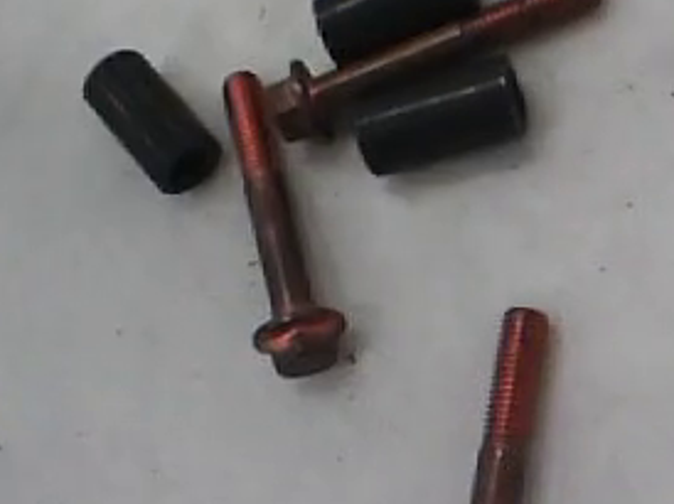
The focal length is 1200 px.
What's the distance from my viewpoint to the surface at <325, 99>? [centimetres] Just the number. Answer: 26.8
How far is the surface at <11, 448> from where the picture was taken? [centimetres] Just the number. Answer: 28.7
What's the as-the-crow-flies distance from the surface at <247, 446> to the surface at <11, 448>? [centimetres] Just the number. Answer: 6.3
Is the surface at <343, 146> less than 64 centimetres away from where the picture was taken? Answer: Yep.
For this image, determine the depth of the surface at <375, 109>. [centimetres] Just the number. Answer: 25.9
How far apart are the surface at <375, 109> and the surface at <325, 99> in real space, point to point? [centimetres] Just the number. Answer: 1.4
